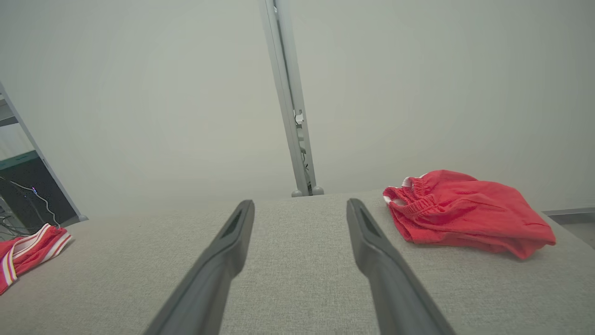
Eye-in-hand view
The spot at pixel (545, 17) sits 52 centimeters from the camera.
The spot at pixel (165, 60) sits 67 centimeters from the camera.
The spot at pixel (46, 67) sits 71 centimeters from the camera.
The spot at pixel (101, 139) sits 80 centimeters from the camera.
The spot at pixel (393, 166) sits 73 centimeters from the camera.
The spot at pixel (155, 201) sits 88 centimeters from the camera.
